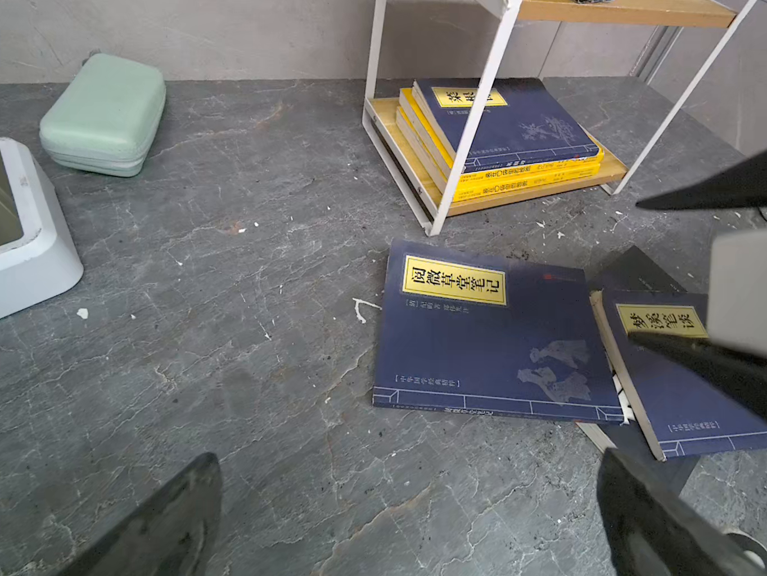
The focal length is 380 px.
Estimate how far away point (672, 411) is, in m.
0.297
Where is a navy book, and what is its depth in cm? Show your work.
Location: (488, 345)
Edge pixels: (382, 322), (599, 340)
Apparent size = √((599 − 382)² + (340 − 322)²) = 218 px
Real size ≈ 18.5 cm
Depth = focal length × real size ÷ apparent size = 380 × 18.5 ÷ 218 = 32.2 cm
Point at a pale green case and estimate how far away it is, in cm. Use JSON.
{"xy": [98, 127], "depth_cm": 34.3}
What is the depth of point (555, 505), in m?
0.263
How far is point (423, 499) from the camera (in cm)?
24.9
